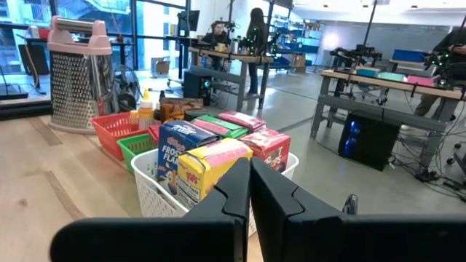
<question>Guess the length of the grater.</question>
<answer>25.0 centimeters</answer>
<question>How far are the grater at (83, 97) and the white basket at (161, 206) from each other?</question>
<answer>41.1 centimeters</answer>
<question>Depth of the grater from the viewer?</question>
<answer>52.9 centimeters</answer>
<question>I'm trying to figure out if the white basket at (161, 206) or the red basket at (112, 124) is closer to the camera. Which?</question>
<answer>the white basket</answer>
